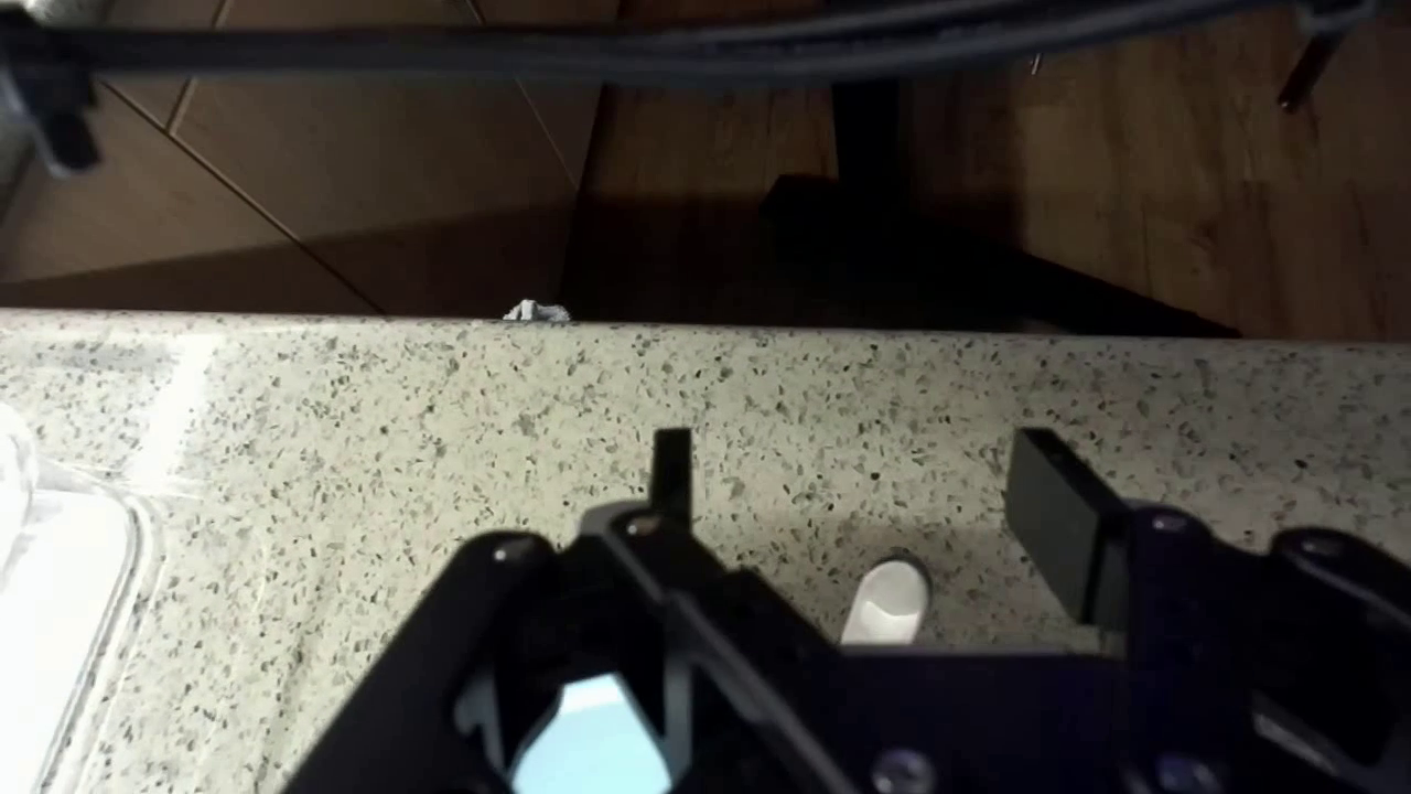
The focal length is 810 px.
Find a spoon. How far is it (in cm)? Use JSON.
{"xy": [889, 601], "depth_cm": 23.5}
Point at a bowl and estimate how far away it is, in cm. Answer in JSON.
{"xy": [595, 744], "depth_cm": 23.4}
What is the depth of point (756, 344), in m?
0.289
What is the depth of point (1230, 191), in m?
1.169
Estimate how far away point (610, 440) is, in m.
0.285
